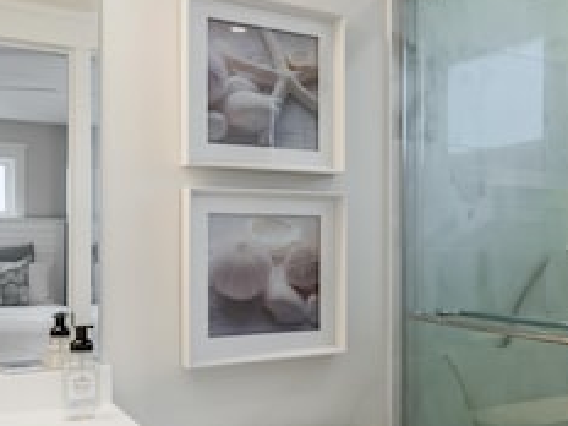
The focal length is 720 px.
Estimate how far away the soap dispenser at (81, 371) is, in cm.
149.2
